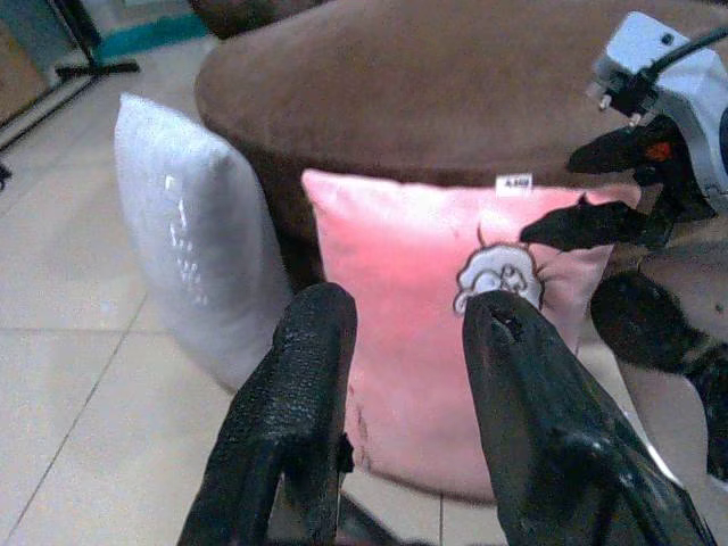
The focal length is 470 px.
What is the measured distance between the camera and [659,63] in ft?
0.767

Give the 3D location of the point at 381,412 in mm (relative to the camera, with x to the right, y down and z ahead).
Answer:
(10, 153, 507)

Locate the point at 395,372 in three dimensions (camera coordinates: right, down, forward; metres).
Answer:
(0.023, 0.101, 0.466)

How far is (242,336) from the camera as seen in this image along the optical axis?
1.934ft

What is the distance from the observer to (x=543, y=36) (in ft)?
1.525

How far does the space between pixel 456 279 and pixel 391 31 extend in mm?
307

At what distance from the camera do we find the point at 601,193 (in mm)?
350

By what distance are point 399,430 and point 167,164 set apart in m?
0.369

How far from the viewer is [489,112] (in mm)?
430

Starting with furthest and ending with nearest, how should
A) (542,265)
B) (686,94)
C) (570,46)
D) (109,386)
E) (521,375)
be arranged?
1. (109,386)
2. (570,46)
3. (542,265)
4. (686,94)
5. (521,375)

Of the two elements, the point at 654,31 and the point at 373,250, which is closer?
the point at 654,31

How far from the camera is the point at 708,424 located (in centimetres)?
38.5

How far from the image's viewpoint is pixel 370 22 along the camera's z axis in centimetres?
54.5

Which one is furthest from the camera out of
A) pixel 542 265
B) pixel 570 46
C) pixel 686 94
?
pixel 570 46

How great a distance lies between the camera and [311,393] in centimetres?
6.4

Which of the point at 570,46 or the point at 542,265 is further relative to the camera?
the point at 570,46

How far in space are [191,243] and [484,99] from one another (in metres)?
0.331

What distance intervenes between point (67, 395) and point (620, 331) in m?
0.861

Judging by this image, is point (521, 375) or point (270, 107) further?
point (270, 107)

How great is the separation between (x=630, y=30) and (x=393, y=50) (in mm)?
304

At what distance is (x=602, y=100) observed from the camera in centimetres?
26.0

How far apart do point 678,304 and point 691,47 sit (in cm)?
20.2

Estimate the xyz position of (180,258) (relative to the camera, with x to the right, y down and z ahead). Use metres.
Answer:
(-0.214, -0.014, 0.513)
